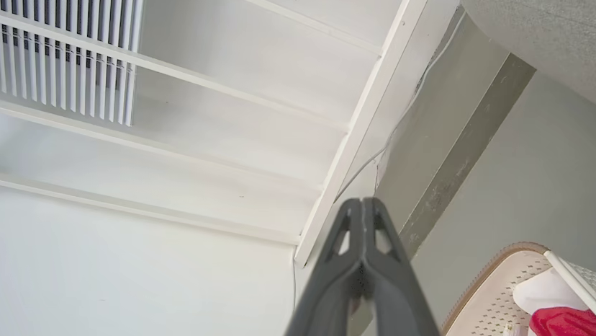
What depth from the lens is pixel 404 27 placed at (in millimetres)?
722

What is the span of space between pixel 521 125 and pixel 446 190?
0.218 m

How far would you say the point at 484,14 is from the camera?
1.141ft

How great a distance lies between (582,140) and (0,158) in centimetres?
126.9

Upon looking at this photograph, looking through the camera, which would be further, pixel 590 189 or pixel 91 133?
pixel 91 133

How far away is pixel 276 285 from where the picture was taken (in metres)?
1.051

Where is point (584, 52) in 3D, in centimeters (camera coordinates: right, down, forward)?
(18.9, -7.8, 20.9)

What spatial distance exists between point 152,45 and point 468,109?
807mm

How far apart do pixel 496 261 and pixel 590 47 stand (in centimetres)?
30.7

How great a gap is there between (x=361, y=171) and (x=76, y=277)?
83.3 centimetres

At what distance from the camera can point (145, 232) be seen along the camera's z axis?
1.004 m

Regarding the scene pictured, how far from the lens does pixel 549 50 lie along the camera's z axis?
0.253 metres

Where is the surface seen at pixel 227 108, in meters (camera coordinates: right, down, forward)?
(-0.203, -0.175, 1.091)

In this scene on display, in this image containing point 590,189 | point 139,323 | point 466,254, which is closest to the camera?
point 590,189

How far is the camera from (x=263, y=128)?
1.122 metres

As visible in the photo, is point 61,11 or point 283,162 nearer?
point 61,11

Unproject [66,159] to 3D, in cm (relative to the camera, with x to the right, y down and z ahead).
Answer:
(-59.4, -2.0, 99.4)

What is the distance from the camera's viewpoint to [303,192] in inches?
44.36

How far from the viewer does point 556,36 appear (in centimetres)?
23.4

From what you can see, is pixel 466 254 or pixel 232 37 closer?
pixel 466 254

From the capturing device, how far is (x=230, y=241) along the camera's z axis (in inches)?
41.21

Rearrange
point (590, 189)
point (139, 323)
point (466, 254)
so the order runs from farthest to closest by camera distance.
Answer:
1. point (139, 323)
2. point (466, 254)
3. point (590, 189)

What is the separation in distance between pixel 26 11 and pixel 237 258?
0.728m
